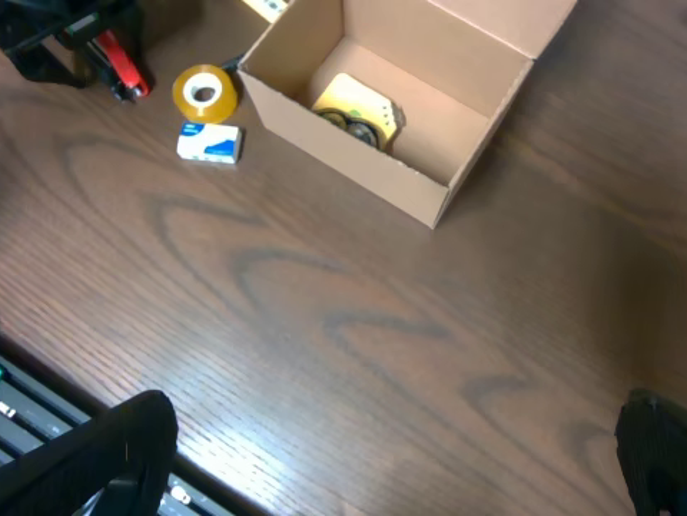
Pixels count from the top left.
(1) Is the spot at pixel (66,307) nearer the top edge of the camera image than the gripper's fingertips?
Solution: yes
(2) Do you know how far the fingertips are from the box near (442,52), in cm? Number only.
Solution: 39.7
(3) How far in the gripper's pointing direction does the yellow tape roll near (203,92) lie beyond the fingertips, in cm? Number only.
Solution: 39.8
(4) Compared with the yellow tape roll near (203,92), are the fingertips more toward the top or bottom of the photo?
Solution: bottom
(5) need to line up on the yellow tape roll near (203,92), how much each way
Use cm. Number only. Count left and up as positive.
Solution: +18.2, +3.0
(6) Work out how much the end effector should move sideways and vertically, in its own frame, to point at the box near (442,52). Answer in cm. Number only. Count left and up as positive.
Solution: -4.6, +6.5
